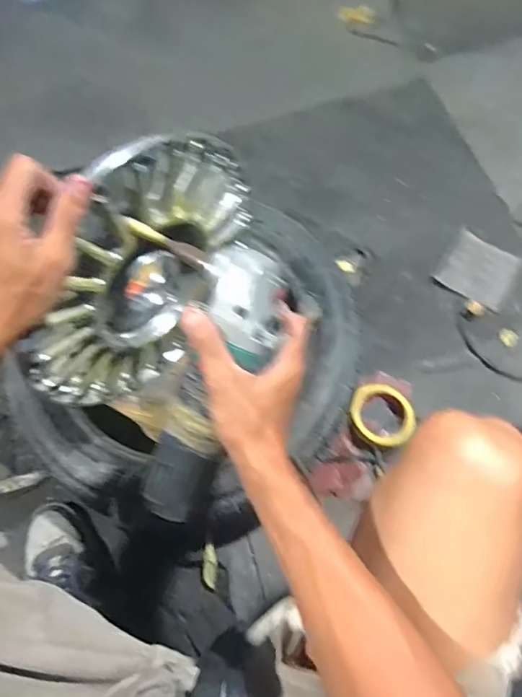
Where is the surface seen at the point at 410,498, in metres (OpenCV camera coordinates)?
(0.116, 0.116, 0.389)

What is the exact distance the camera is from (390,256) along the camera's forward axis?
3.013 ft

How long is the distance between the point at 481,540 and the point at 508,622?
61 mm

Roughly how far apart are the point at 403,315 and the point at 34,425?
623 millimetres

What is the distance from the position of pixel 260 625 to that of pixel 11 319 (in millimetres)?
398

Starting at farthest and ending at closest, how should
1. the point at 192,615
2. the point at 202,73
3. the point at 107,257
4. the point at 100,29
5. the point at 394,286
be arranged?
the point at 202,73 > the point at 100,29 > the point at 394,286 > the point at 192,615 > the point at 107,257

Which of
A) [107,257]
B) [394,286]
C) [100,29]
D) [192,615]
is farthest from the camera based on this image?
[100,29]

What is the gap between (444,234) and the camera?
895 mm

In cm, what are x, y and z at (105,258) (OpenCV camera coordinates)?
(-13.5, -7.8, 43.7)

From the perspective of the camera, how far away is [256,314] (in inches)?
15.53

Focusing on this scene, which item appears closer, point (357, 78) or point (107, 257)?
point (107, 257)

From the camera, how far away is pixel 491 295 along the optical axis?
86.4cm

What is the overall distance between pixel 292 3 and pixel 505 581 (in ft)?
5.42

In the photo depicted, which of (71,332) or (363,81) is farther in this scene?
(363,81)

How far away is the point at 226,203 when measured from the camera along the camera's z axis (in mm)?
552

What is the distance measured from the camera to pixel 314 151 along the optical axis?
97.2 cm

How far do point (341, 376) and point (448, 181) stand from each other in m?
0.50

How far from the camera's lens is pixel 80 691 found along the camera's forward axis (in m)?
0.42

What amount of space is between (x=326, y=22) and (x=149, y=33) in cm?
53.7

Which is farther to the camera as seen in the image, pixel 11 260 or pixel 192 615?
pixel 192 615

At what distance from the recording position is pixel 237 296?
0.39 metres

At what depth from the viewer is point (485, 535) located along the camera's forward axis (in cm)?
35.9

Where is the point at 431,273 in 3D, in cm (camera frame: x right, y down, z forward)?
(30.2, -13.2, 89.3)
